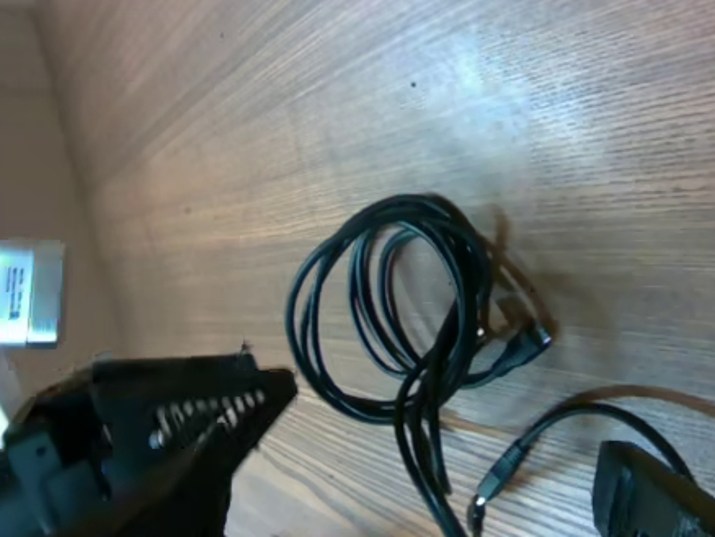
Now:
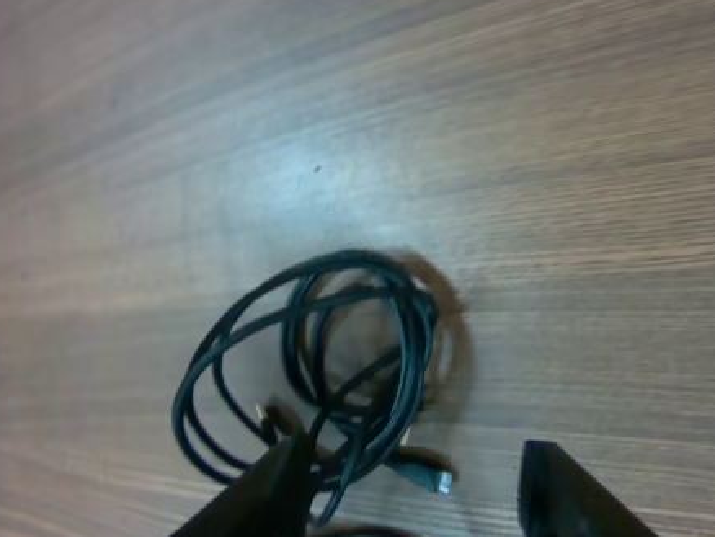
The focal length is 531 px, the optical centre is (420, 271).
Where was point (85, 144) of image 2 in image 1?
[208, 80]
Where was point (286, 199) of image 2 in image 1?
[386, 122]
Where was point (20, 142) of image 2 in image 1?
[162, 84]
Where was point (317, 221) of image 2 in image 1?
[419, 144]
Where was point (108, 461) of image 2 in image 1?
hidden
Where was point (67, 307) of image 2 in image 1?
[221, 238]
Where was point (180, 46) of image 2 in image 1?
out of view
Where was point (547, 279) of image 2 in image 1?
[693, 208]
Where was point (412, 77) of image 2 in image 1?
out of view
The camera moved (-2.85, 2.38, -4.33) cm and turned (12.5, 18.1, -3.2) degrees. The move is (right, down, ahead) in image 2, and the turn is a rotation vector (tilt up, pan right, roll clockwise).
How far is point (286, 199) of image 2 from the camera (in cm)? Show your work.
Match in image 1: (386, 122)
Lens distortion: small
Corrected for the turn = (386, 122) rotated by (-12.5, -18.1, 3.2) degrees = (218, 230)
Disparity in x = 218 - 286 = -68 px
Pixels from centre = 218 - 420 = -202 px
Depth = (focal length * move right - pixels from centre * move ahead) / disparity = (531 * (-2.85) - (-202) * (-4.33)) / (-68) = (-1513.35 - 874.66) / (-68) = -2388.01 / (-68) = 35.1 cm
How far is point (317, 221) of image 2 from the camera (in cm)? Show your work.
Match in image 1: (419, 144)
Lens distortion: small
Corrected for the turn = (419, 144) rotated by (-12.5, -18.1, 3.2) degrees = (251, 255)
Disparity in x = 251 - 317 = -66 px
Pixels from centre = 251 - 420 = -169 px
Depth = (focal length * move right - pixels from centre * move ahead) / disparity = (531 * (-2.85) - (-169) * (-4.33)) / (-66) = (-1513.35 - 731.77) / (-66) = -2245.12 / (-66) = 34.0 cm
